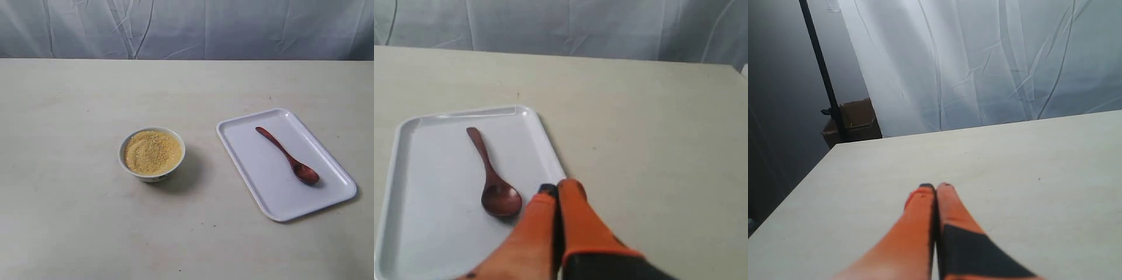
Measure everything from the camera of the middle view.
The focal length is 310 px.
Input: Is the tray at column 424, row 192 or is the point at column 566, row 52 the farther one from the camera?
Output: point at column 566, row 52
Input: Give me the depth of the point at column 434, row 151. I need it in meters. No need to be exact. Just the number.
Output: 0.40
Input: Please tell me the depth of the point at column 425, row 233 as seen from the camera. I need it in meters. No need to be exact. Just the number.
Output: 0.31
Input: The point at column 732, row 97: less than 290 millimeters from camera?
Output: No
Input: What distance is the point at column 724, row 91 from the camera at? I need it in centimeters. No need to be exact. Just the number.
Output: 61
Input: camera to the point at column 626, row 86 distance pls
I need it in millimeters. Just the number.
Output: 590
